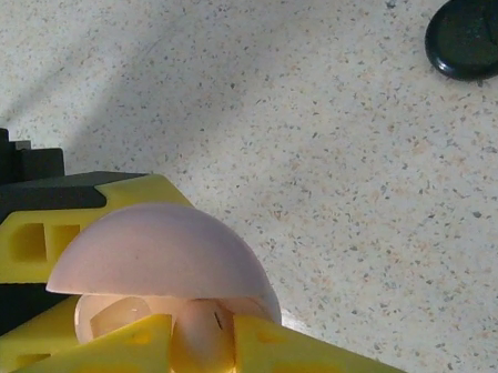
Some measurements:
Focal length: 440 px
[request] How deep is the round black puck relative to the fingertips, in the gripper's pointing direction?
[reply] 170 mm
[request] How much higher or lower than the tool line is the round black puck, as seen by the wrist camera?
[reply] up: 37 mm
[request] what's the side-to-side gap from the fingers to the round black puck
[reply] right: 147 mm
